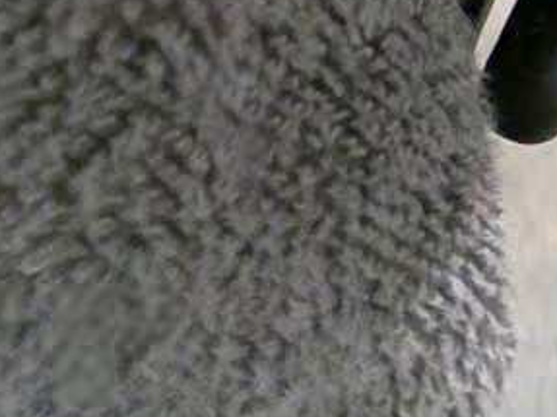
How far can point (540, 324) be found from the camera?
45.4cm

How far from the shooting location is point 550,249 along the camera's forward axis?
1.508ft

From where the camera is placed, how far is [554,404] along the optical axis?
1.470 ft

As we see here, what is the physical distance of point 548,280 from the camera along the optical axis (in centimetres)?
45.7

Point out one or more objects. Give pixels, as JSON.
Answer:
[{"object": "fluffy towel", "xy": [109, 150]}]

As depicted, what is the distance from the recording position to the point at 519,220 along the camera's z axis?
462 mm
